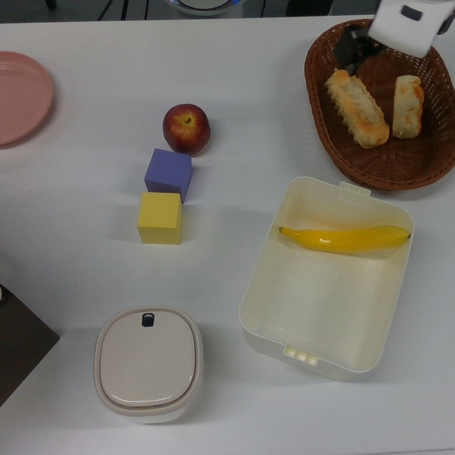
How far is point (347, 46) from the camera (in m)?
0.690
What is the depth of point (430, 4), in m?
0.563
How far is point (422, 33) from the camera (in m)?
0.568
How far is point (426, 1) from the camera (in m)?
0.564
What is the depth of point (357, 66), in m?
0.738
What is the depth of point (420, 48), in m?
0.571
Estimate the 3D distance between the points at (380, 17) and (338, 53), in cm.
14.9
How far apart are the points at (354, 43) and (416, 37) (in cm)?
11.3
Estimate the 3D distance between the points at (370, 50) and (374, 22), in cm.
13.4
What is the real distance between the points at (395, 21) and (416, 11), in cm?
2.3
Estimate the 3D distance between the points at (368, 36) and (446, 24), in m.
0.112
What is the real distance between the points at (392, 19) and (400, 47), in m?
0.029
